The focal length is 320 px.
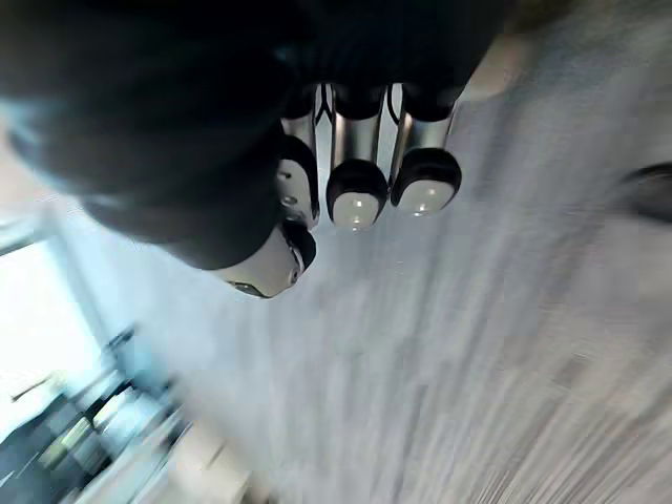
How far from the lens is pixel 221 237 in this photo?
0.124 metres

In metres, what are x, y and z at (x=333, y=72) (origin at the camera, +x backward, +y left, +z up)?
(-0.078, -0.001, 0.047)

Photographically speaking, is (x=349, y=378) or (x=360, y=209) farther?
(x=349, y=378)

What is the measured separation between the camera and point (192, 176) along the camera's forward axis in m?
0.095

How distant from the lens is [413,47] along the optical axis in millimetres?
72

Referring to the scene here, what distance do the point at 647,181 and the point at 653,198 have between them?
0.025 meters

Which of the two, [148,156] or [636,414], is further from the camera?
[636,414]

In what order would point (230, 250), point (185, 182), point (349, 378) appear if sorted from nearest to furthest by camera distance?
point (185, 182), point (230, 250), point (349, 378)

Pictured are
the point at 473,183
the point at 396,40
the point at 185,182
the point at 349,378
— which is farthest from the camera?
the point at 349,378

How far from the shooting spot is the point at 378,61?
0.075m

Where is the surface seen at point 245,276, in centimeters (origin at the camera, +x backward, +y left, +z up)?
(-16.0, 4.2, -0.6)

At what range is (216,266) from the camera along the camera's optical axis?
0.142 meters

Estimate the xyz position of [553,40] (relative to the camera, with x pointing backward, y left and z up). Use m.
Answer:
(-0.371, -0.268, 0.266)

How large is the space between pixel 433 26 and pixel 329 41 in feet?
0.074

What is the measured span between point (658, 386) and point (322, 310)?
0.655 meters

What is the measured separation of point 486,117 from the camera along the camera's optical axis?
1.474ft

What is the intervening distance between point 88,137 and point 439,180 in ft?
0.344

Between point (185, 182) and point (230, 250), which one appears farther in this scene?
point (230, 250)

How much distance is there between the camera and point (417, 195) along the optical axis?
13.7 cm

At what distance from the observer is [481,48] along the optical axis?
0.246 ft

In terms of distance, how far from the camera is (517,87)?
41.3cm

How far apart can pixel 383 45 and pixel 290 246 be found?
0.386 feet
